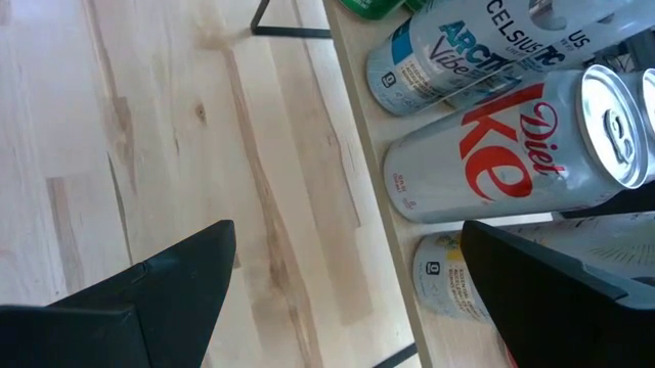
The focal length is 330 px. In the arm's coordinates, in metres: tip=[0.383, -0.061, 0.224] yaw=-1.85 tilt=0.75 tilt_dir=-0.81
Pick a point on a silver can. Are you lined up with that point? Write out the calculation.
Silver can: pixel (608, 240)
Going straight down, the gripper lands at: (231, 259)
Offset right in the image ≈ 0.105 m
Offset up in the image ≈ 0.001 m
Image right, in the arm's axes = (cos(yaw), sin(yaw)) = (cos(-1.85), sin(-1.85)) = (-0.276, -0.961)
Image up, in the arm's axes = (-sin(yaw), cos(yaw)) = (0.961, -0.276)
Move = offset right * image right + offset up * image up = 0.105 * (-0.276, -0.961) + 0.001 * (0.961, -0.276) = (-0.028, -0.101) m
New position = tip + move = (0.383, -0.061) + (-0.028, -0.101) = (0.355, -0.162) m
Distance to move = sqrt((-0.028)^2 + (-0.101)^2) = 0.105 m
Lined up (within 0.02 m)? 0.105 >= 0.02, so no
